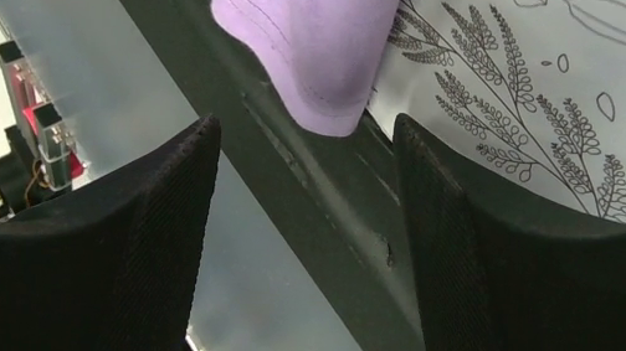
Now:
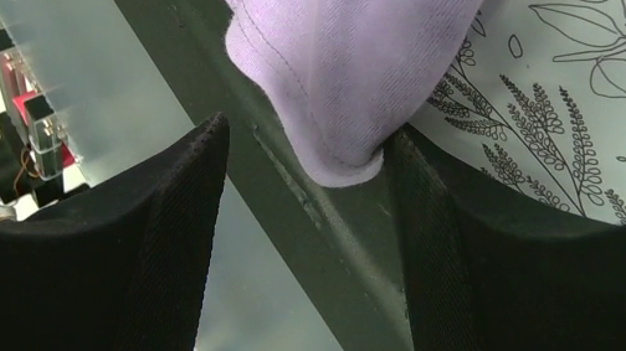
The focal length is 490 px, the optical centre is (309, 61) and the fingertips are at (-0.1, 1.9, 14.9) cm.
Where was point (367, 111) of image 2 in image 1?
[339, 45]
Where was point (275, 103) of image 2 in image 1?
[261, 57]
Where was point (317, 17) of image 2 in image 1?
out of view
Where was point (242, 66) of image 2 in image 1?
[229, 28]
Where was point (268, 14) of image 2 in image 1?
out of view
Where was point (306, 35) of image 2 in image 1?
out of view
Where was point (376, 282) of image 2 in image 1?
[359, 233]
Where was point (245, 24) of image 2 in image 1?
out of view
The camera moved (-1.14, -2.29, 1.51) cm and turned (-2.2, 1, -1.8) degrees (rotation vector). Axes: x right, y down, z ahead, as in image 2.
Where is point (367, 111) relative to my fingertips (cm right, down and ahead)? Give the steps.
Match in image 1: (339, 45)
Lens distortion: small
Without the rotation = (339, 45) rotated by (2.2, -1, 1.8) degrees = (331, 27)
Disparity in y = 27 − 111 = -84 px
Pixels from centre = 27 − 61 = -34 px
Depth = (focal length × move down − pixels from centre × move ahead) ÷ disparity = (490 × (-2.29) − (-34) × 1.51) ÷ (-84) = (-1122.1 − (-51.34)) ÷ (-84) = -1070.76 ÷ (-84) = 12.7 cm
Right of the camera = (x − centre x) × depth ÷ focal length = (367 − 309) × 12.7 ÷ 490 = 1.5 cm
Down from the camera = (y − centre y) × depth ÷ focal length = (111 − 61) × 12.7 ÷ 490 = 1.3 cm
From the fingertips = (right, down, depth) − fingertips = (1.5, 1.3, 12.7) − (-0.1, 1.9, 14.9) = (1.6, -0.6, -2.2) cm
Between the fingers? no
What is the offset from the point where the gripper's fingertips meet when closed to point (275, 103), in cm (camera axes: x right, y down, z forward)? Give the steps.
Match in image 1: (261, 57)
Lens distortion: small
Without the rotation = (261, 57) rotated by (2.2, -1, 1.8) degrees = (253, 37)
Disparity in y = 37 − 103 = -66 px
Pixels from centre = 37 − 61 = -24 px
Depth = (focal length × move down − pixels from centre × move ahead) ÷ disparity = (490 × (-2.29) − (-24) × 1.51) ÷ (-66) = (-1122.1 − (-36.24)) ÷ (-66) = -1085.86 ÷ (-66) = 16.5 cm
Right of the camera = (x − centre x) × depth ÷ focal length = (275 − 309) × 16.5 ÷ 490 = -1.1 cm
Down from the camera = (y − centre y) × depth ÷ focal length = (103 − 61) × 16.5 ÷ 490 = 1.4 cm
From the fingertips = (right, down, depth) − fingertips = (-1.1, 1.4, 16.5) − (-0.1, 1.9, 14.9) = (-1.0, -0.5, 1.6) cm
Between the fingers? maybe
